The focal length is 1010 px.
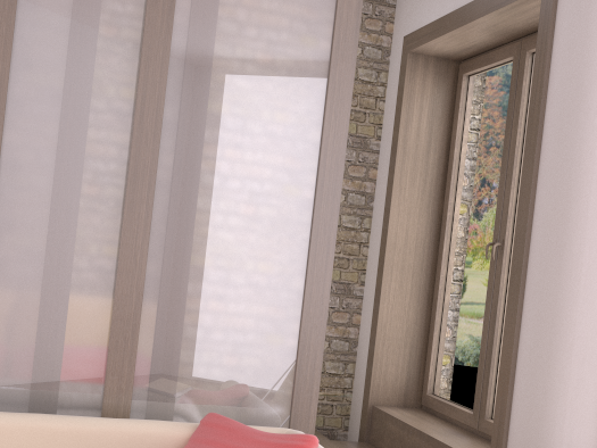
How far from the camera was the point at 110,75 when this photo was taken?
3.72m

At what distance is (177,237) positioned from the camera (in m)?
3.73

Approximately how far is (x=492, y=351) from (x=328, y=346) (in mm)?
1544

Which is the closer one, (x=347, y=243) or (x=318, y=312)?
(x=318, y=312)

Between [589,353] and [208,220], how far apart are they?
1648mm

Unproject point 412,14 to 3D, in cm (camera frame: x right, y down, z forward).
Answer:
(74, -136, 659)

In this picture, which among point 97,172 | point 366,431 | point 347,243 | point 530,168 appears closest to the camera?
point 97,172

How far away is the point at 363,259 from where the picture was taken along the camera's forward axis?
22.5ft

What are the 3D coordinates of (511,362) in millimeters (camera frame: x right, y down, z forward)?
(980, 637, 4576)

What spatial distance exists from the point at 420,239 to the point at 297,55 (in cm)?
287

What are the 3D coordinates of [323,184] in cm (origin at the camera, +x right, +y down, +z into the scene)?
(10, -15, 385)

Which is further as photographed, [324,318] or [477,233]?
[477,233]

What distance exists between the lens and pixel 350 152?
6849 millimetres

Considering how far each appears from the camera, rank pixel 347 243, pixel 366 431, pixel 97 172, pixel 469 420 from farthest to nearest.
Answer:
pixel 347 243 → pixel 366 431 → pixel 469 420 → pixel 97 172

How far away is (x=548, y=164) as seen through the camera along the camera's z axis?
452 cm

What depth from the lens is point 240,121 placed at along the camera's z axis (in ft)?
12.4

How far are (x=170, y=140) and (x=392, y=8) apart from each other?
11.8ft

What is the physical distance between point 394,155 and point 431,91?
0.48 metres

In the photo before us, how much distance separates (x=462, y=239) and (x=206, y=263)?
9.14ft

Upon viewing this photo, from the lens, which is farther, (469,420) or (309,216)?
(469,420)

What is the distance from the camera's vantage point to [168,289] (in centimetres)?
372

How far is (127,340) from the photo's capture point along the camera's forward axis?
367 cm

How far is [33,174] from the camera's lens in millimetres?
3655
